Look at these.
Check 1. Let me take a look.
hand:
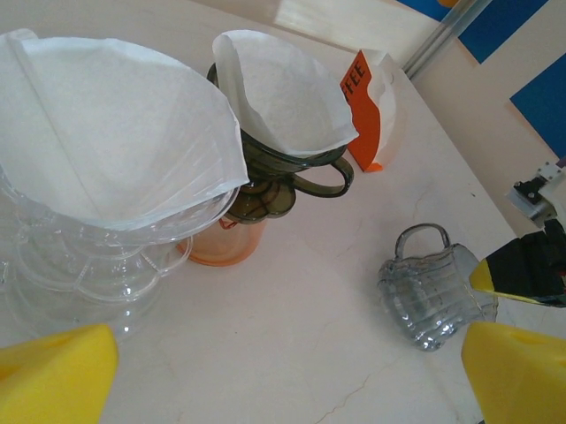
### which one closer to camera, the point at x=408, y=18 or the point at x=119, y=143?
The point at x=119, y=143 is in front.

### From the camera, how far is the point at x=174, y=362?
The point at x=174, y=362 sits about 10.6 in away.

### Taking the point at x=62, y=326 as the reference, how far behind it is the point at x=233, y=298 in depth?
Around 3.0 in, I think.

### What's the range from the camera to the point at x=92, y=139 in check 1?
Roughly 6.8 in.

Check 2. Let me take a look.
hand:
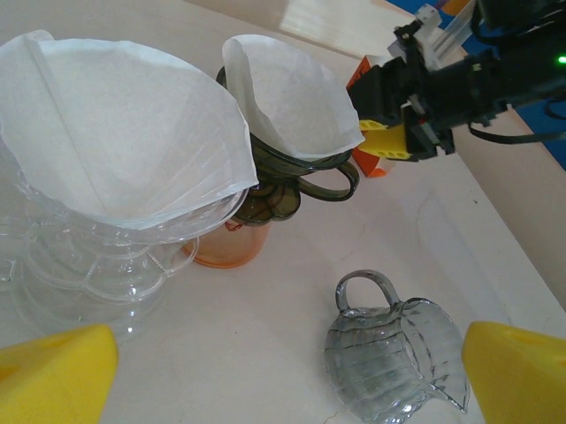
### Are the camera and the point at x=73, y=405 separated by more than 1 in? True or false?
True

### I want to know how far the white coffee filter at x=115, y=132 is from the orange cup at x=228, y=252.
About 7.2 in, straight-line.

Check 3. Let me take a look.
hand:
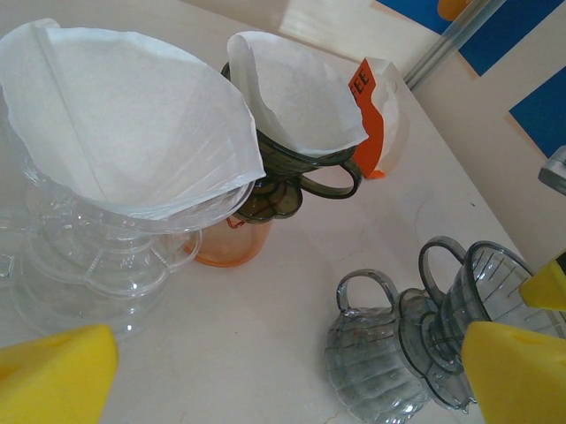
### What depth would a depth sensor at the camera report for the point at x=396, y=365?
It's about 10.4 in away.

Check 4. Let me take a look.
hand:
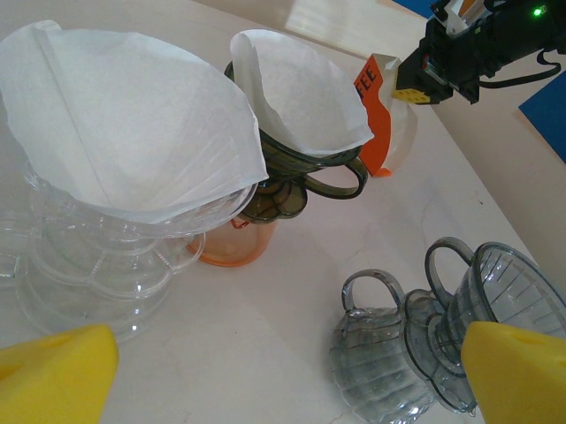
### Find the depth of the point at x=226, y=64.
Around 20.4 in.

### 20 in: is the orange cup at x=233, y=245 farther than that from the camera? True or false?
False

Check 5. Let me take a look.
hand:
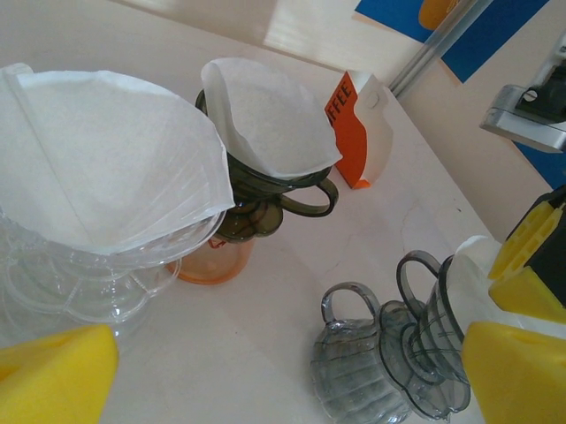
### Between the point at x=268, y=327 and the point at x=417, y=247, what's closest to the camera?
The point at x=268, y=327 is nearer.

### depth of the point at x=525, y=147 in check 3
The camera is 28.8 in from the point at x=525, y=147 in check 3.

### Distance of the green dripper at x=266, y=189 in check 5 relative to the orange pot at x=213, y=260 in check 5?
I'd say 5.7 in.

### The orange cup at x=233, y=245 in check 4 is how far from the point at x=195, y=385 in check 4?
About 5.0 in, straight-line.

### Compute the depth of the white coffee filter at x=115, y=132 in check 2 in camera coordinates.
It's 7.0 in away.

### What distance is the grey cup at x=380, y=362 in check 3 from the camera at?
Its depth is about 10.8 in.

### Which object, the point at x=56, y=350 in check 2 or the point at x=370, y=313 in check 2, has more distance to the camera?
Looks like the point at x=370, y=313 in check 2.

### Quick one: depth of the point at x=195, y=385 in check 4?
I'd estimate 10.3 in.

